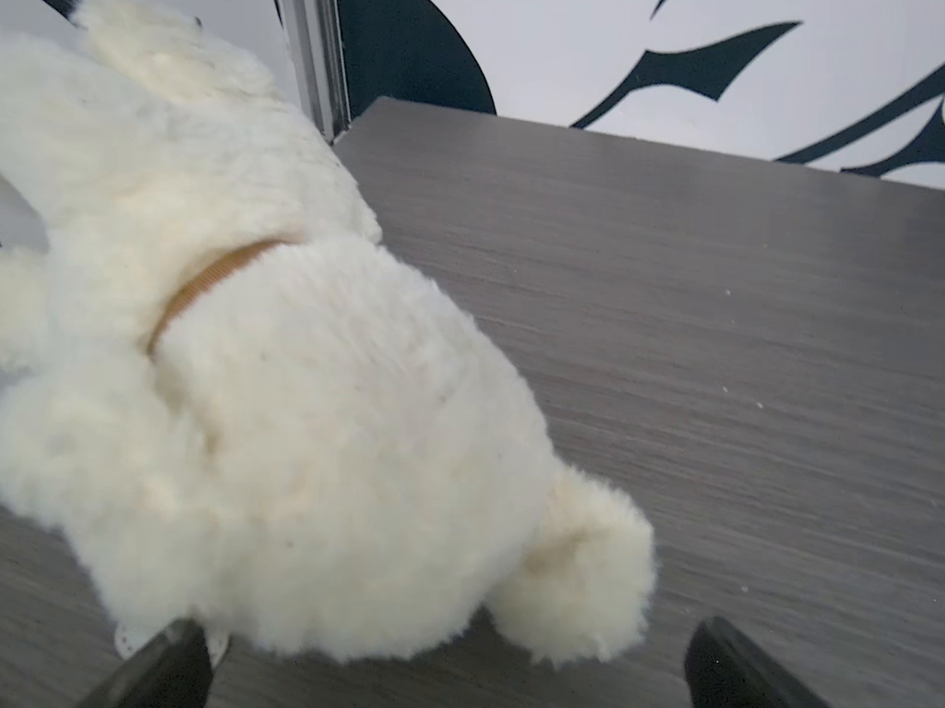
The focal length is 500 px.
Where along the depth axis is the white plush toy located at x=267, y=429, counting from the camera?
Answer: Roughly 9.5 cm.
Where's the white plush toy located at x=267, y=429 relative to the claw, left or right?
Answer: I'd say left.
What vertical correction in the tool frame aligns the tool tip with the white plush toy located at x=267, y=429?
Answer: Shift 3.5 cm up to line up.
